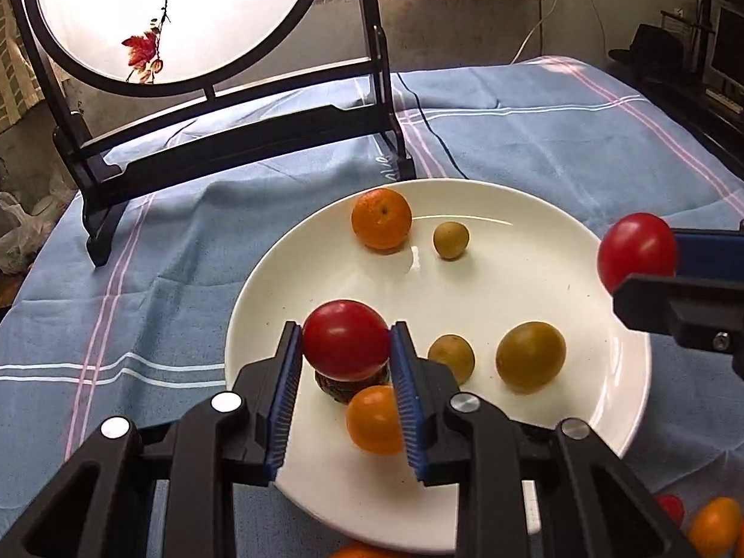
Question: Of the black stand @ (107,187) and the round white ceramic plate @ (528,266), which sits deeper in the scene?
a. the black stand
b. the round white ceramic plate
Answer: a.

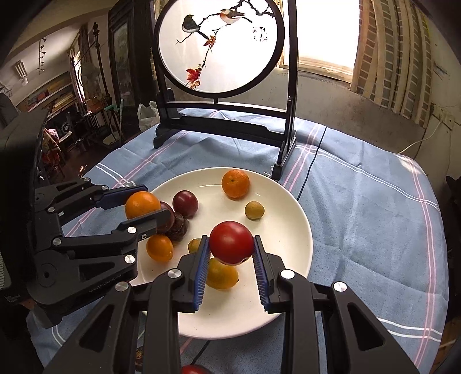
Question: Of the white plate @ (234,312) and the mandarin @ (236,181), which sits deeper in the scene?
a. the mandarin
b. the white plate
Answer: a.

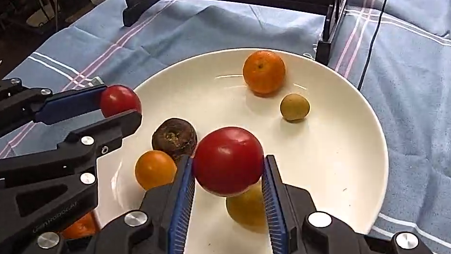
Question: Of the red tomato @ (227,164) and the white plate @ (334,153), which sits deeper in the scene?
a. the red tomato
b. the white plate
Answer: b.

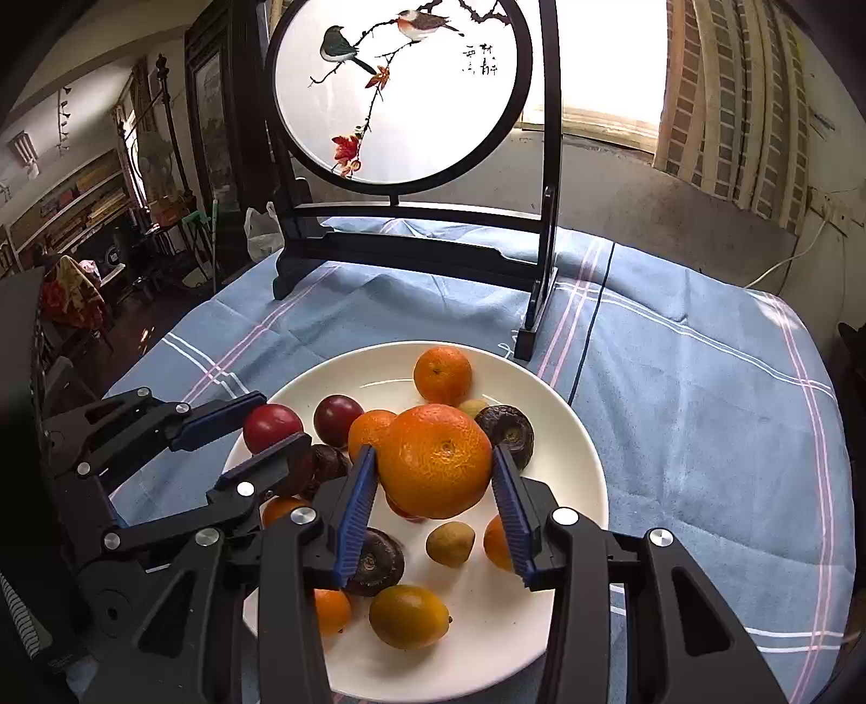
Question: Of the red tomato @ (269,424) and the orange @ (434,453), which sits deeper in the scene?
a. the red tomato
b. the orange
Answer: a.

